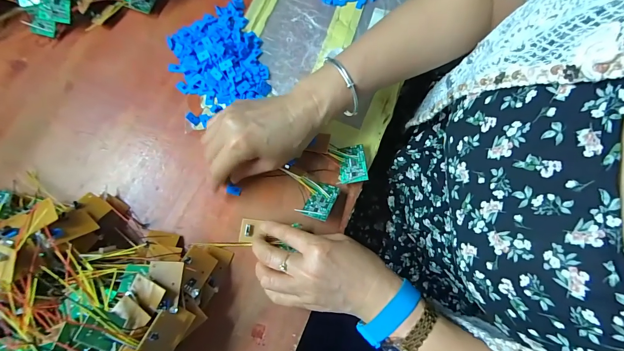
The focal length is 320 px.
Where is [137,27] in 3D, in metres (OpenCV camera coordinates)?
(-0.224, -0.189, 0.411)

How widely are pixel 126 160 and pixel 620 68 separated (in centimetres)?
42.8

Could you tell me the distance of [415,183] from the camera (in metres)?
0.396

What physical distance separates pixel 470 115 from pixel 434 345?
0.200m

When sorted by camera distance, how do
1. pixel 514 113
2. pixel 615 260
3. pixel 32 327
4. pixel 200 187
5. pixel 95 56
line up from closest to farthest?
pixel 615 260, pixel 514 113, pixel 32 327, pixel 200 187, pixel 95 56

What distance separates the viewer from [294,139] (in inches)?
11.79

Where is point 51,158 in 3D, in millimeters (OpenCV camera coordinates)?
(-303, -19, 372)

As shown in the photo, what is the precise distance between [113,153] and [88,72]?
11.4 centimetres

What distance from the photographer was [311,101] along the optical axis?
0.302 m

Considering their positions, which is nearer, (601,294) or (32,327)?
(601,294)

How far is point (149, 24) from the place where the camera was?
1.348 ft

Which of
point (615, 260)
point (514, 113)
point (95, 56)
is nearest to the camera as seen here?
point (615, 260)

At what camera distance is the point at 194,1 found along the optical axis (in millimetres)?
420

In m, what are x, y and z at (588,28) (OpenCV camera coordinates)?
(0.147, -0.078, 0.171)

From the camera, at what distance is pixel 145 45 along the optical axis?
405 mm

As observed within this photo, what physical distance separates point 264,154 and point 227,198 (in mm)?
96

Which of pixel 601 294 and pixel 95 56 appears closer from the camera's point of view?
pixel 601 294

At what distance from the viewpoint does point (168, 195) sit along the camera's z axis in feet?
1.194

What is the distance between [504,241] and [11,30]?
0.599 m

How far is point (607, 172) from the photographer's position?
16.5 centimetres

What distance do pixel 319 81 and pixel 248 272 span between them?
215 mm

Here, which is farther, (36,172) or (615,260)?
(36,172)

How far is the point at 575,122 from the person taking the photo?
17.8 cm
